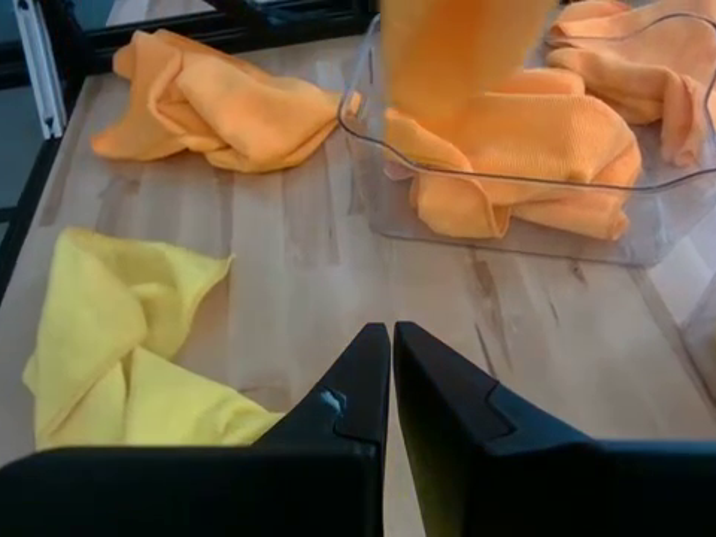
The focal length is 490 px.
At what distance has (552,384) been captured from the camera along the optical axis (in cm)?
31.0

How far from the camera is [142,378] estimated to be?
1.011 ft

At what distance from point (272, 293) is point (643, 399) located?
0.259m

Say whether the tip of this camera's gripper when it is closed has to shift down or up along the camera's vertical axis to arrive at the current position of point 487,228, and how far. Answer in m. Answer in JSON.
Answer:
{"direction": "up", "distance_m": 0.048}

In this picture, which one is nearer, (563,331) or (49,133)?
(563,331)

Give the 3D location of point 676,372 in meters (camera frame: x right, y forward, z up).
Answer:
(0.203, 0.307, -0.066)

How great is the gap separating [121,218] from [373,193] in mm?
224

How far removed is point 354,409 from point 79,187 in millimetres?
481

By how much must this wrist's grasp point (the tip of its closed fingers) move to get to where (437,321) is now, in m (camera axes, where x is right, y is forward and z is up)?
(0.046, 0.233, -0.019)

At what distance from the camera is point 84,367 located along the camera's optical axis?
1.003ft

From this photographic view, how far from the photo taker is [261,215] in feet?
1.364

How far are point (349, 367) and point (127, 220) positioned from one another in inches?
15.91

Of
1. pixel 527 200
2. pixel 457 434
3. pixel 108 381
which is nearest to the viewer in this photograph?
pixel 457 434

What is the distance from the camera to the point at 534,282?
0.355 meters

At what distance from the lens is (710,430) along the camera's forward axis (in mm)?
285

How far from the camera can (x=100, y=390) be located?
303 mm

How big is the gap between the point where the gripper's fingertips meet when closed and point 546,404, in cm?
23.0

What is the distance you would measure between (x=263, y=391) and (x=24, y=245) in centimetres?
26.7

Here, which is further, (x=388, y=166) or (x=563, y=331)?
(x=388, y=166)

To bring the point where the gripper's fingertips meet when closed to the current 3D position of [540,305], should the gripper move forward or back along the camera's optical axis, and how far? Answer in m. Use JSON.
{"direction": "forward", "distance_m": 0.235}

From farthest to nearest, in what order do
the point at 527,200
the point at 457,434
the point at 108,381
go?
the point at 527,200 → the point at 108,381 → the point at 457,434

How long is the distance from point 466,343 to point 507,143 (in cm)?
14.9

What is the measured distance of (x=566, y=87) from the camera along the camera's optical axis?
37.1cm

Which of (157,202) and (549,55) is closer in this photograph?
(157,202)

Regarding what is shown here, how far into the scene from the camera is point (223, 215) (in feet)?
1.376

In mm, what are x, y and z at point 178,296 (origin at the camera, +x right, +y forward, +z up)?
(-129, 349, -20)

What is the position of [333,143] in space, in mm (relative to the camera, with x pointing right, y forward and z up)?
(-23, 465, 119)
